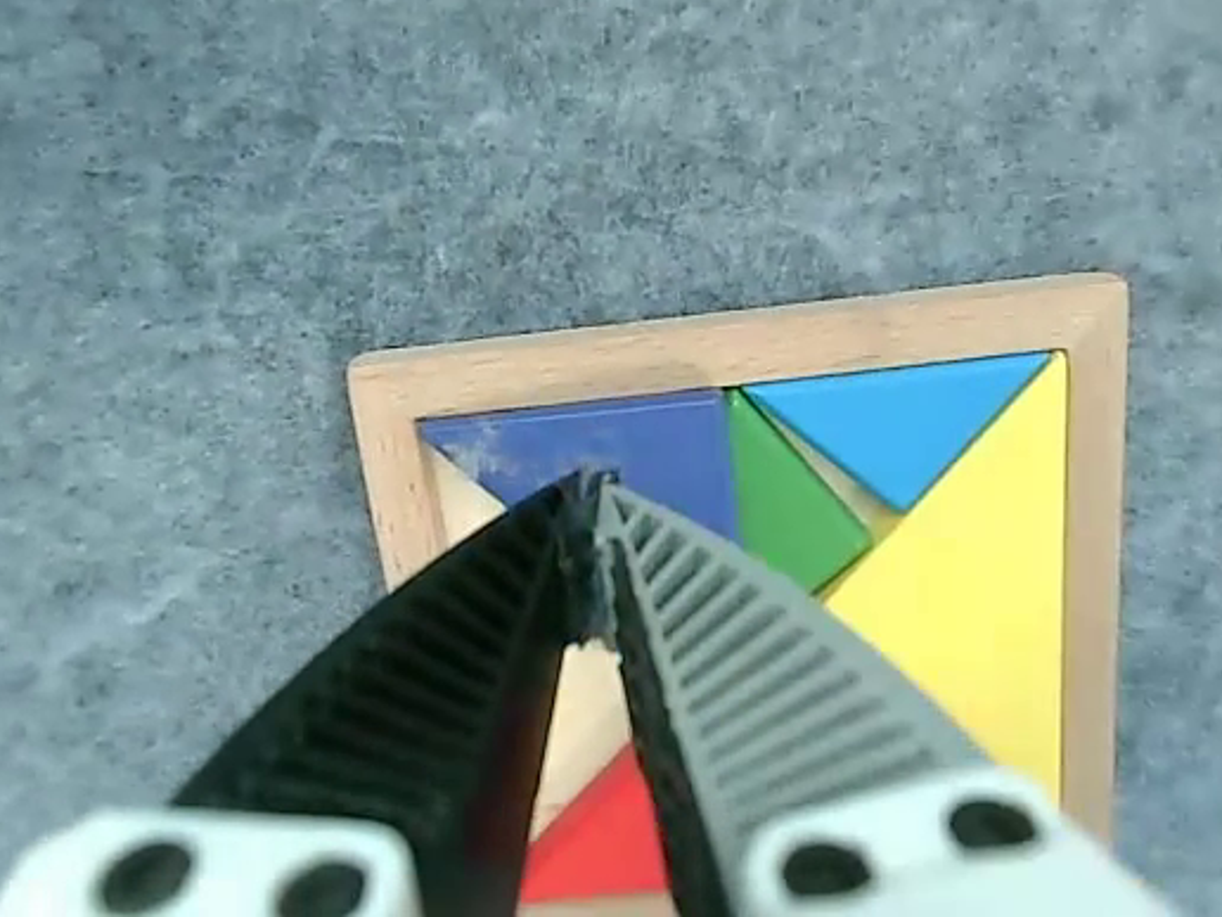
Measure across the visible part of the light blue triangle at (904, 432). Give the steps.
Actual size ≈ 2.3 cm
Edge pixels: (897, 367), (912, 504)
Apparent size = √((912 − 897)² + (504 − 367)²) = 138 px
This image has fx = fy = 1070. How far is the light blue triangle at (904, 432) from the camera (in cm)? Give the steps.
Distance from the camera = focal length × actual size / apparent size = 1070 × 2.3 / 138 = 17.8 cm
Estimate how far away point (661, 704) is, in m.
0.09
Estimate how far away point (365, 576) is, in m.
0.18
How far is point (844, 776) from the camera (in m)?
0.08
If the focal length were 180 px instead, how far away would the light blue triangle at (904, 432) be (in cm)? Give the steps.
Distance from the camera = focal length × actual size / apparent size = 180 × 2.3 / 138 = 3.0 cm
